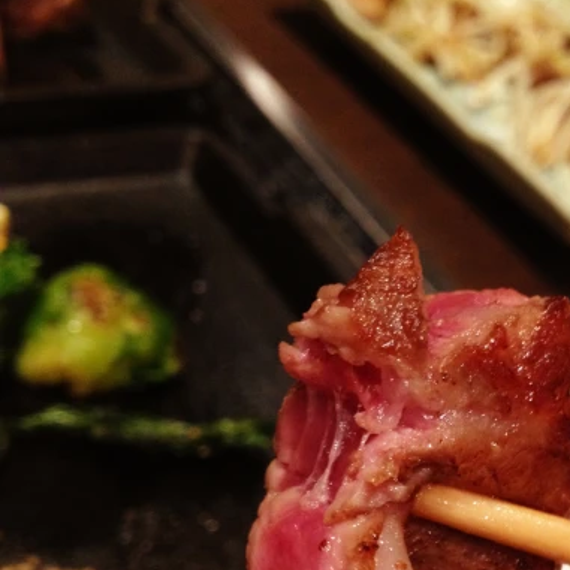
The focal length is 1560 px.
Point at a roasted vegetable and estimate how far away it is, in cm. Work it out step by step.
Pixel: (96, 334)
Endpoints: (23, 329), (174, 341)
Size in the image = sqrt((174 - 23)^2 + (341 - 329)^2) = 151 px
Real size: about 3.1 cm
Distance = focal length * real size / size in the image = 1560 * 3.1 / 151 = 32.0 cm
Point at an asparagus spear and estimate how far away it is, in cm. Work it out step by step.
Pixel: (147, 430)
Endpoints: (0, 421), (270, 439)
Size in the image = sqrt((270 - 0)^2 + (439 - 421)^2) = 271 px
Real size: about 5.3 cm
Distance = focal length * real size / size in the image = 1560 * 5.3 / 271 = 30.5 cm
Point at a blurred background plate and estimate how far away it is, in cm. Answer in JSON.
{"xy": [442, 99], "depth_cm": 38.1}
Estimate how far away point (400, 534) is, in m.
0.202
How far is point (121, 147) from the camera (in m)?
0.365
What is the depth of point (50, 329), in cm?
31.9
